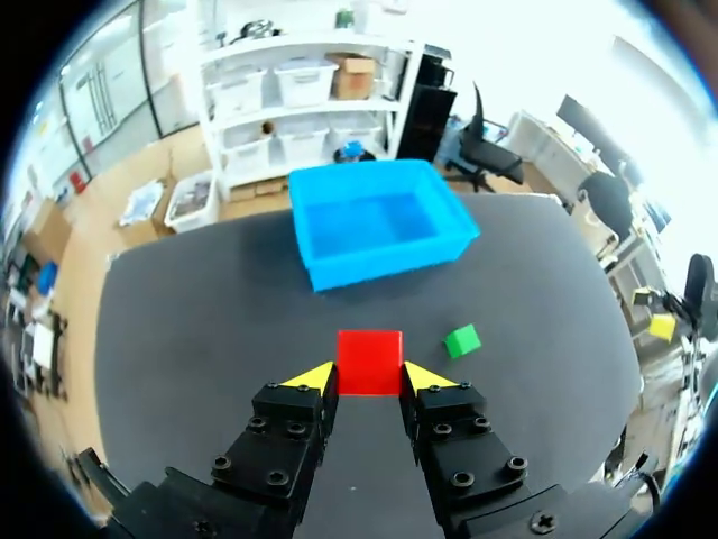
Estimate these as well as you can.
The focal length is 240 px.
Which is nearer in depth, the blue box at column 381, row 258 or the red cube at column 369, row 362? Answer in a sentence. In the depth comparison of the blue box at column 381, row 258 and the red cube at column 369, row 362, the closer one is the red cube.
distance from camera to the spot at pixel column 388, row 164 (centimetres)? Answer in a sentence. Seen from the camera, the spot at pixel column 388, row 164 lies at a depth of 34.3 cm.
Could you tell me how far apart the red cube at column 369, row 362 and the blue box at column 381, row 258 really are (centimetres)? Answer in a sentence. A string stretched from the red cube at column 369, row 362 to the blue box at column 381, row 258 would measure 17.8 cm.
